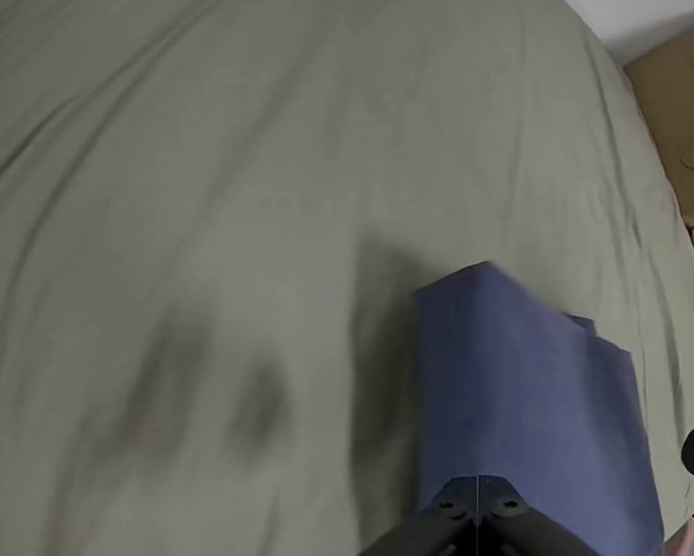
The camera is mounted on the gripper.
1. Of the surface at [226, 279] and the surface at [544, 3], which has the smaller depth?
the surface at [226, 279]
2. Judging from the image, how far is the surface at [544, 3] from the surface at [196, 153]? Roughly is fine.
0.84 meters
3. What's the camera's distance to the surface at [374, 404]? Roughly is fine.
0.18 meters
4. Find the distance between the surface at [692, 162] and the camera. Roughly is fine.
0.70 meters
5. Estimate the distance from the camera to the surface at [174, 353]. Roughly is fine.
0.15 meters
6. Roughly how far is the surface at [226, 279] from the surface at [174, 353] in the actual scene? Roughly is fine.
0.04 meters
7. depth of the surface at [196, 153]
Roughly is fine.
0.18 meters
